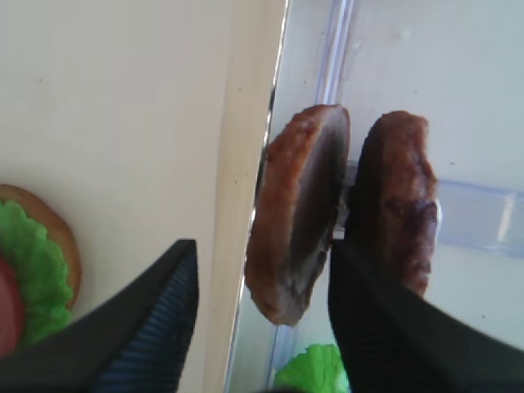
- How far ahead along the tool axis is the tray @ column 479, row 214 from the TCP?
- 7.9 cm in the pointing direction.
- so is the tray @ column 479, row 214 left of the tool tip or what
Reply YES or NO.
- NO
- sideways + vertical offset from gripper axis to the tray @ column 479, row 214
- Go 11.0 cm right and 2.2 cm down.
